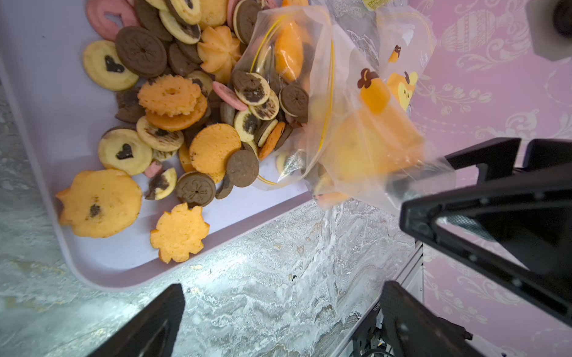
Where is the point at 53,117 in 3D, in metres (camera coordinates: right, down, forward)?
(-0.144, -0.036, 0.124)

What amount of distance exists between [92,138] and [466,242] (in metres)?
0.224

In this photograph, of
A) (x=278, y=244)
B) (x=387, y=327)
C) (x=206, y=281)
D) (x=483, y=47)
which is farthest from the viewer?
(x=483, y=47)

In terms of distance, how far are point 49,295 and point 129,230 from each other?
0.052 metres

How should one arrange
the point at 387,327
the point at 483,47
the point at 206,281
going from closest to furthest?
1. the point at 387,327
2. the point at 206,281
3. the point at 483,47

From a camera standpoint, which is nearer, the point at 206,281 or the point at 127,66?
the point at 127,66

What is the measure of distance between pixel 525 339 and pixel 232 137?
2.760ft

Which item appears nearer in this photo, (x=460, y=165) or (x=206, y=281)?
(x=460, y=165)

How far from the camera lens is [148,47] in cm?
14.2

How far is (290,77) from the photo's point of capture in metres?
0.205

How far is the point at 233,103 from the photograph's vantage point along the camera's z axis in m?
0.159

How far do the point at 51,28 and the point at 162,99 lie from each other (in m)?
0.069

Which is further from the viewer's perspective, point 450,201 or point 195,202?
point 195,202

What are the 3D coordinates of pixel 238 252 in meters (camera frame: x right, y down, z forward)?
(-0.050, 0.073, 0.217)

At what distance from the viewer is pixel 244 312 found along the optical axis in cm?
22.4

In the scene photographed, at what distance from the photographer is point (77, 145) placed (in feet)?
0.431

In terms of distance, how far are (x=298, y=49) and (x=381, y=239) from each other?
39.7 centimetres

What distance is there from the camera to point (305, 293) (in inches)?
11.39

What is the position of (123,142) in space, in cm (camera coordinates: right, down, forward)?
(-11.1, -2.3, 13.8)

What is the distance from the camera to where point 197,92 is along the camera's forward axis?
0.153m

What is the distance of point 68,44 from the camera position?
12.7cm

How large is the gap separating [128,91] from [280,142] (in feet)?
0.425

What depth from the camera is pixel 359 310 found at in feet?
1.291
